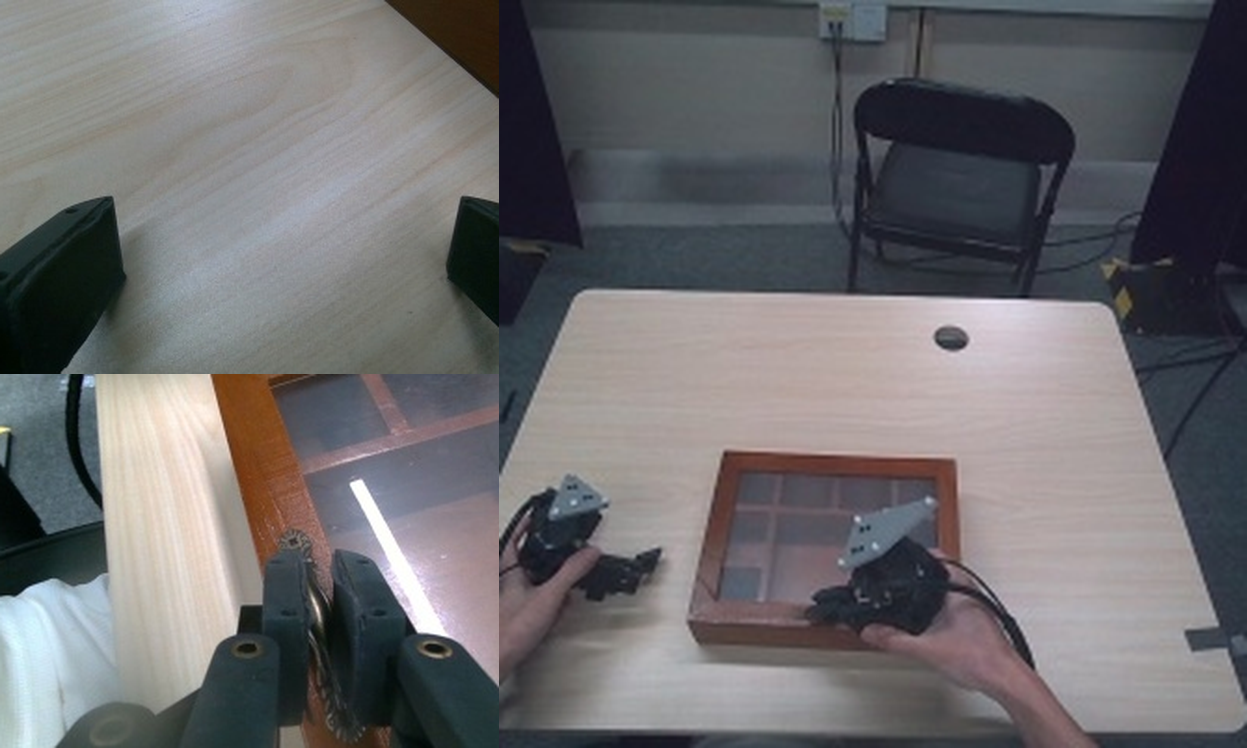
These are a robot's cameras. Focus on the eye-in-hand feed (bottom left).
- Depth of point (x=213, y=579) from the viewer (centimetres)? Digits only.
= 19.9
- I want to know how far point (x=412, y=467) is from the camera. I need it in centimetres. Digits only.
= 19.0
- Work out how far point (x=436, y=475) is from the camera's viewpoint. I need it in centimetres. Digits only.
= 18.7
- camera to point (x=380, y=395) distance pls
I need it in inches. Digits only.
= 8.2
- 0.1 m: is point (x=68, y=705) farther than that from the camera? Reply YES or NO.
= YES
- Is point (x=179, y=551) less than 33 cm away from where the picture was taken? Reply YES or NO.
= YES
